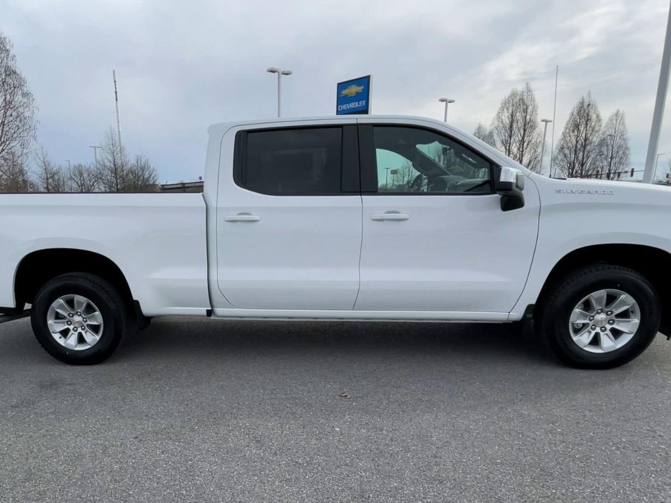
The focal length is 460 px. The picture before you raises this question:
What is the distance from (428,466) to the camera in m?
2.47

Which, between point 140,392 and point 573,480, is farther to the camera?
point 140,392

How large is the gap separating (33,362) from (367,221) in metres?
3.14

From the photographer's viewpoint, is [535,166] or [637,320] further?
[535,166]

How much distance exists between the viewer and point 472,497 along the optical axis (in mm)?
2242

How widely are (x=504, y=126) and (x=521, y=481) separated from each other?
36.9m

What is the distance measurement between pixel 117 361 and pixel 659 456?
3.89 meters

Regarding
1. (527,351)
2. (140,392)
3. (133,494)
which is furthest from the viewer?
(527,351)

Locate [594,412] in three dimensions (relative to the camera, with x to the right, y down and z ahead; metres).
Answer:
(1.67, 1.05, 3.07)

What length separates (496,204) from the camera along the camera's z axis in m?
3.55

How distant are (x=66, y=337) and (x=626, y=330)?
4.55 m

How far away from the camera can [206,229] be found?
141 inches

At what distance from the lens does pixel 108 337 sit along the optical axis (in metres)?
3.75

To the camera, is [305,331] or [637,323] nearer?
[637,323]

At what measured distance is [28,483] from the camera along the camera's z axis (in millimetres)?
2271

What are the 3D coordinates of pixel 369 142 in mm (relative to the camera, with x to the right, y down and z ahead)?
(266, -869, 3693)

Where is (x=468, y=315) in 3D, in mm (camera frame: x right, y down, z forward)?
(1055, 508, 3714)

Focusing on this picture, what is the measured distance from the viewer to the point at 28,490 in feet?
7.28

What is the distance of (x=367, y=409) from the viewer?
10.1ft

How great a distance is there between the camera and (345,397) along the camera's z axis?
128 inches

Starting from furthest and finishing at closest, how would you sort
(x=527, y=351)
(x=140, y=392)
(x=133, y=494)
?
(x=527, y=351) > (x=140, y=392) > (x=133, y=494)

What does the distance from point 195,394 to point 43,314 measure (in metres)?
1.55

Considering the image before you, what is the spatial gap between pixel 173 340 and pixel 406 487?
2.95m
